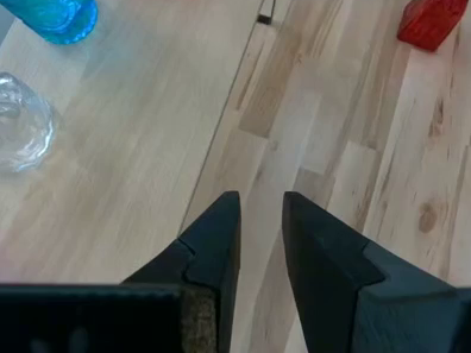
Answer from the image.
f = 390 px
In photo terms, if a rope tied to the red vase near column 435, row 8 is pulled leftwards, does the red vase move toward the centre or away from the centre? toward the centre
Does a leftward nudge carry the red vase away from the centre or toward the centre of the image? toward the centre
